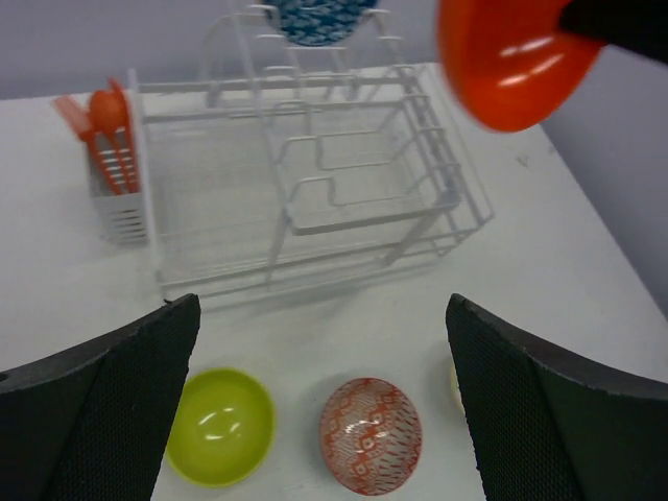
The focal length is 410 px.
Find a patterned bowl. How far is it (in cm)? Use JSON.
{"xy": [370, 422], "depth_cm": 48.0}
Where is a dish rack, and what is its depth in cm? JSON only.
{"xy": [307, 169], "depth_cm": 62.8}
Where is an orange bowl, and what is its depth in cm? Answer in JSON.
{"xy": [511, 67], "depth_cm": 23.3}
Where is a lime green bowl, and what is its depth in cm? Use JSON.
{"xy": [223, 427], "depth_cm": 43.8}
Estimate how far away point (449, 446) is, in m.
0.502
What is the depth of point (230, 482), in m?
0.392
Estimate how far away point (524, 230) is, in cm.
68.9
